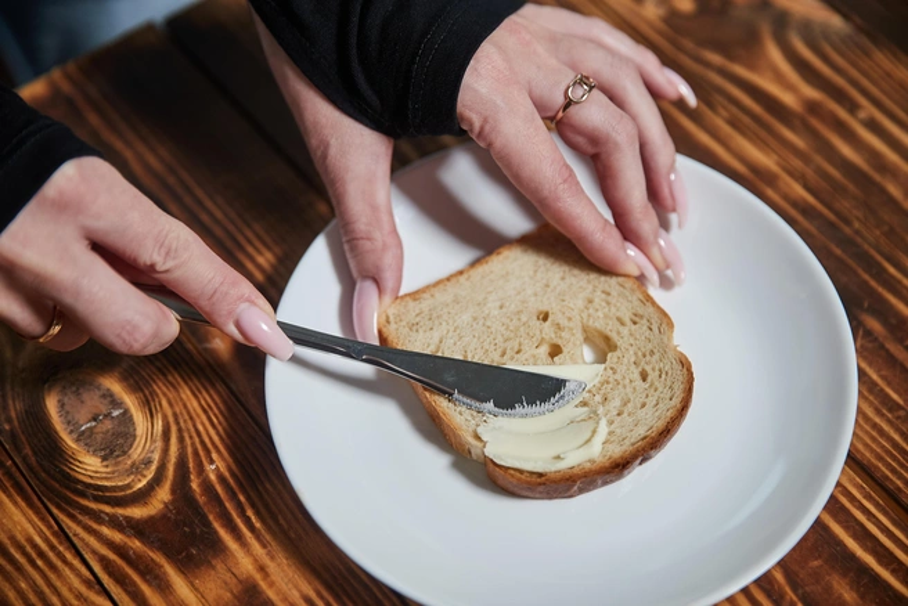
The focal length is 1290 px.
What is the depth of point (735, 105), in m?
0.547
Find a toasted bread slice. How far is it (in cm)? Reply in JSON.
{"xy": [551, 331], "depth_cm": 46.8}
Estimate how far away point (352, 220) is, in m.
0.470
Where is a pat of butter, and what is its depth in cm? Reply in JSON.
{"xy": [548, 429], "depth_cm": 43.9}
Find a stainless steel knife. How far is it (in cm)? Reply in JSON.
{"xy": [427, 370], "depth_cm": 44.4}
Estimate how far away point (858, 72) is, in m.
0.551
